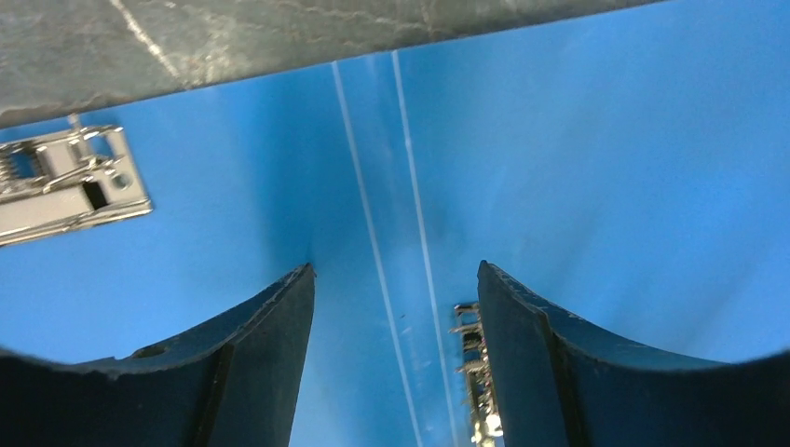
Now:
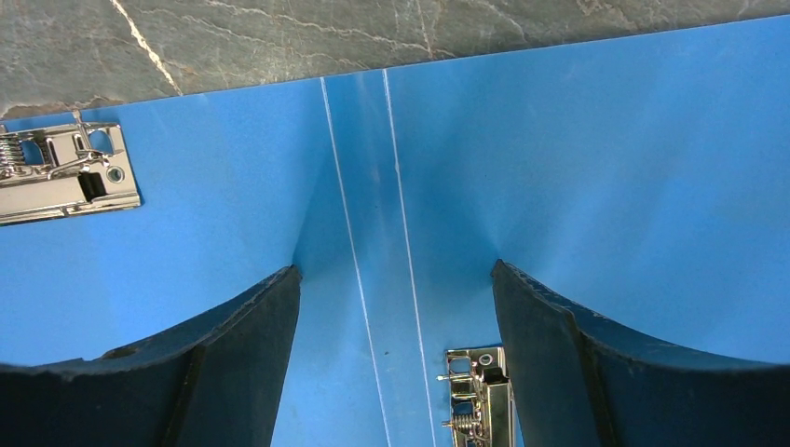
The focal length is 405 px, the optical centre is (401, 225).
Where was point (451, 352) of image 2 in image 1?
[460, 307]
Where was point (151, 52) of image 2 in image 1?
[151, 45]
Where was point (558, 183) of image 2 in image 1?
[548, 146]
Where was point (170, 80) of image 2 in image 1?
[175, 73]
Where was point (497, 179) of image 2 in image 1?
[496, 146]
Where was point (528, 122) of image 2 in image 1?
[522, 92]
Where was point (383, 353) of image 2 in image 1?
[400, 316]
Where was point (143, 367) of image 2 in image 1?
on the gripper
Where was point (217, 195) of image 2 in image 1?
[231, 187]
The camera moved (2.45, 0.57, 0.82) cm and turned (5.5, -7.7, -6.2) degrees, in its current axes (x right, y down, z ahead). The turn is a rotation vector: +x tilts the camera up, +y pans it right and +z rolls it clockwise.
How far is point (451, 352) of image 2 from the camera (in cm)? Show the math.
Match in image 1: (460, 307)
Lens distortion: small
Corrected for the turn = (460, 307) rotated by (-5.5, 7.7, 6.2) degrees = (507, 361)
Shift in x = 507 - 451 = 56 px
Pixels from centre = 507 - 401 = 106 px
Depth = (focal length * move right - pixels from centre * move ahead) / shift = (405 * 2.45 - 106 * 0.82) / 56 = (992.25 - 86.92) / 56 = 905.33 / 56 = 16.2 cm
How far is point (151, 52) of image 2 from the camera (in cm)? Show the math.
Match in image 1: (151, 45)
Lens distortion: small
Corrected for the turn = (151, 45) rotated by (-5.5, 7.7, 6.2) degrees = (245, 79)
Shift in x = 245 - 151 = 94 px
Pixels from centre = 245 - 401 = -156 px
Depth = (focal length * move right - pixels from centre * move ahead) / shift = (405 * 2.45 - (-156) * 0.82) / 94 = (992.25 - (-127.92)) / 94 = 1120.17 / 94 = 11.9 cm
